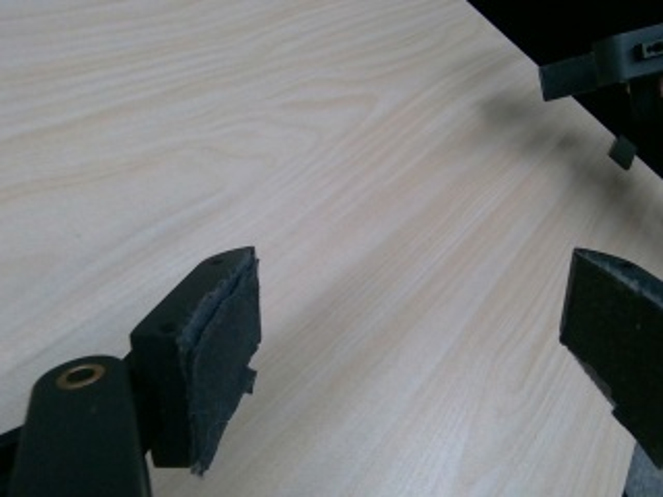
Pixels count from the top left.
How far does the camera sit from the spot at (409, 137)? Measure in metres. ~0.276 metres
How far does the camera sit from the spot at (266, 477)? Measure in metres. ~0.153 metres
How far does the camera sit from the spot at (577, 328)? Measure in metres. ~0.088 metres
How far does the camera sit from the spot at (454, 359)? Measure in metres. ~0.203 metres
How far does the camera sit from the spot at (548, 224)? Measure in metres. ~0.283 metres
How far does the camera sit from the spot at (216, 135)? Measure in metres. ~0.223 metres
